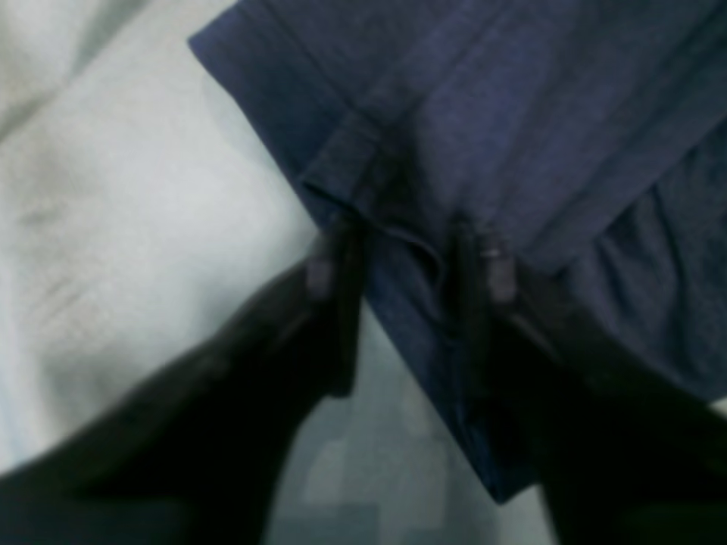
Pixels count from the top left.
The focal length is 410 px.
[request] Depth to the stitched hem at x=347, y=162, please. No need to be exact. Not visible? Then just say unknown.
[reply] 0.12 metres
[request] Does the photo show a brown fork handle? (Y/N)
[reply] N
